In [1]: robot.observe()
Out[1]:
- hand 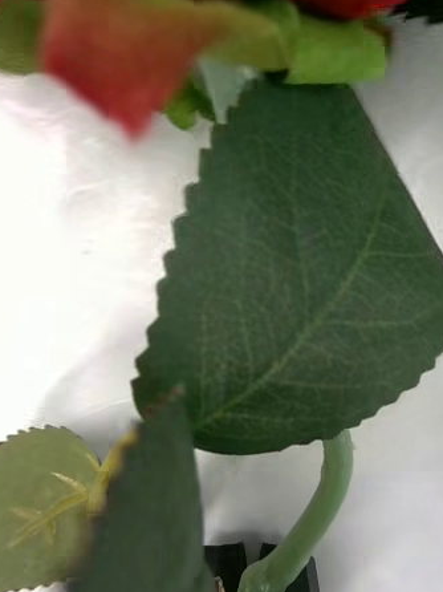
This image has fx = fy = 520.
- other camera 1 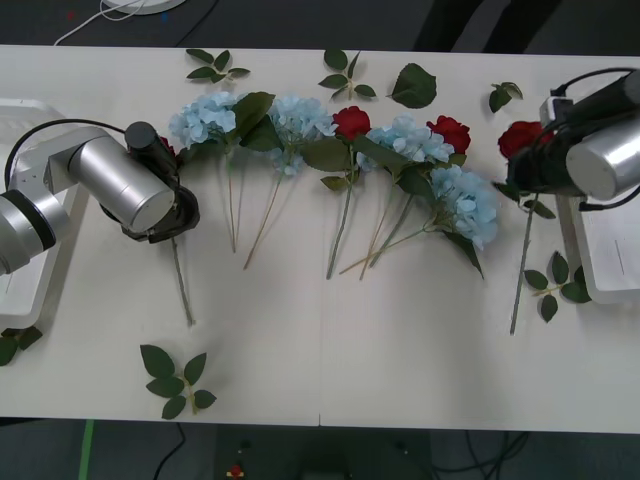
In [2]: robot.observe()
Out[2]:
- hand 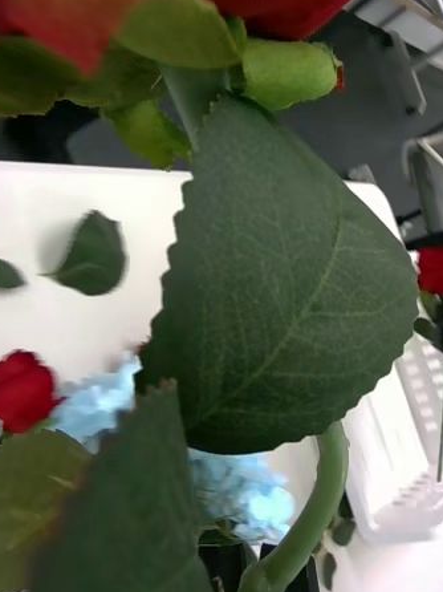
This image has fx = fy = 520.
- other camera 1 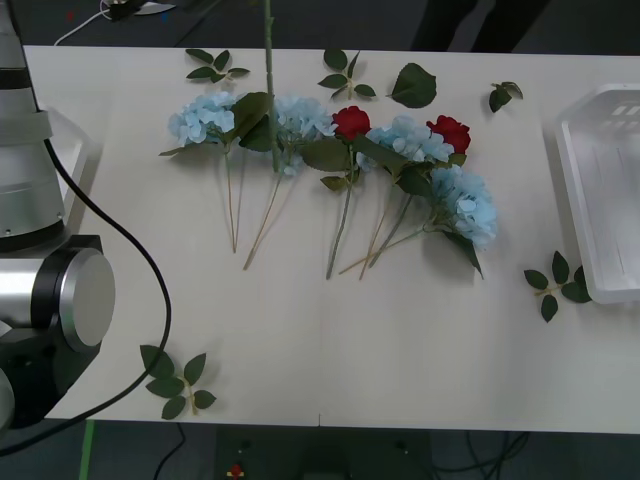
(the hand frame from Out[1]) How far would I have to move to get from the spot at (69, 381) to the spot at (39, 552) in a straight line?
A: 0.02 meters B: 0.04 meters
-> B
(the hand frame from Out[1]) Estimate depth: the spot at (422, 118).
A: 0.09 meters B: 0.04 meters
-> A
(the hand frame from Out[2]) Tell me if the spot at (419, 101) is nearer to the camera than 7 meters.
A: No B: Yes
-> B
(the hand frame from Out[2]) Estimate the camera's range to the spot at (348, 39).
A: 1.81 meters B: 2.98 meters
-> B
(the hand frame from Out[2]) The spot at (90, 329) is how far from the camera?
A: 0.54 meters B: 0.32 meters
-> A
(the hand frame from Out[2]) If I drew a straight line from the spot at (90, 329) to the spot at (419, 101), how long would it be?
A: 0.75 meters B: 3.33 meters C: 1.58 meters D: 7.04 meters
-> B
